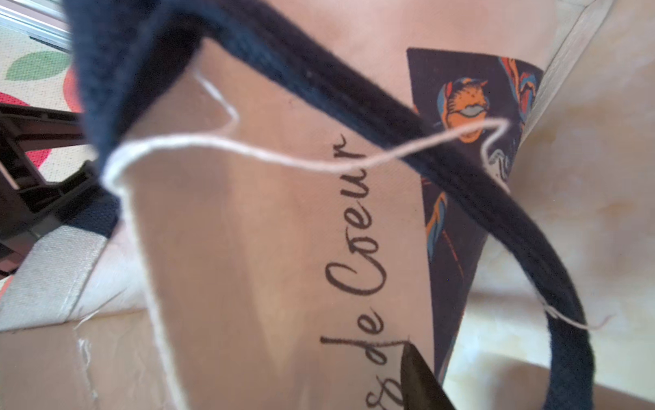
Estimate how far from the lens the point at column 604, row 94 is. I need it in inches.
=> I'd say 5.7 inches.
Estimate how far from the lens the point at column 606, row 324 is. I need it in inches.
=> I'd say 5.1 inches.
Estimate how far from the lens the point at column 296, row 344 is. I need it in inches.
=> I'd say 3.6 inches.
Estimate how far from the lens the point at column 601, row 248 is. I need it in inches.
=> I'd say 5.4 inches.
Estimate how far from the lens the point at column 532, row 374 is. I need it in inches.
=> I'd say 6.1 inches.
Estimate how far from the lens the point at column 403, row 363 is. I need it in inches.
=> I'd say 3.4 inches.
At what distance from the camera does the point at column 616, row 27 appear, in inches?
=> Looks like 5.7 inches.
